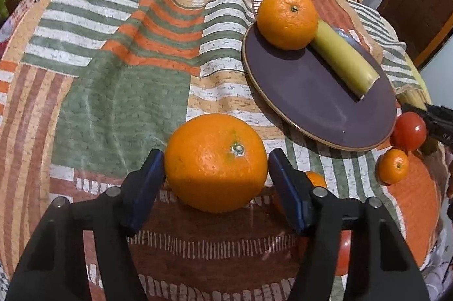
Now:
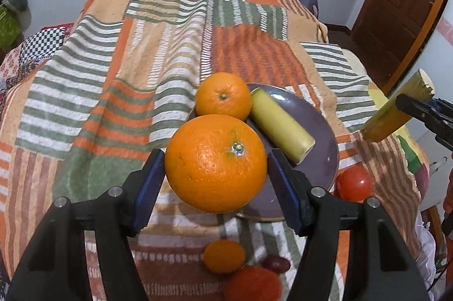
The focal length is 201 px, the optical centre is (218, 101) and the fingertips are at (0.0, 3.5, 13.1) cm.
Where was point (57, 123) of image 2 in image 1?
[79, 35]
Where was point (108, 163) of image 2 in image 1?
[145, 74]
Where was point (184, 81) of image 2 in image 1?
[240, 0]
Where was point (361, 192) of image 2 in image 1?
[417, 138]
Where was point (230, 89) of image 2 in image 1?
[300, 4]
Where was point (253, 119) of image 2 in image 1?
[314, 47]
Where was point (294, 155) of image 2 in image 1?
[360, 85]
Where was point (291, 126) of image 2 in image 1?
[356, 57]
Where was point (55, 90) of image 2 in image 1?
[82, 1]
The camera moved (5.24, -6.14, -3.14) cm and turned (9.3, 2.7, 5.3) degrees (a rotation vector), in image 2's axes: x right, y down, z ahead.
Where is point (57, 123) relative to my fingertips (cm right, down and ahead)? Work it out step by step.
Same point in image 1: (79, 35)
Lens distortion: too large to triangulate
Depth by eye ≈ 21.3 cm
Right of the camera ≈ -22.5 cm
Down from the camera ≈ 3.1 cm
From the fingertips = (right, down, depth) − fingertips = (-22.5, 3.1, 21.3) − (0.0, 3.5, 13.1) = (-22.5, -0.4, 8.2) cm
Between the fingers? no
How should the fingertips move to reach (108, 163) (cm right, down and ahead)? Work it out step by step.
Same point in image 1: (145, 74)
Lens distortion: too large to triangulate
Depth by eye ≈ 19.6 cm
Right of the camera ≈ -12.4 cm
Down from the camera ≈ 7.1 cm
From the fingertips = (right, down, depth) − fingertips = (-12.4, 7.1, 19.6) − (0.0, 3.5, 13.1) = (-12.4, 3.6, 6.5) cm
Between the fingers? no
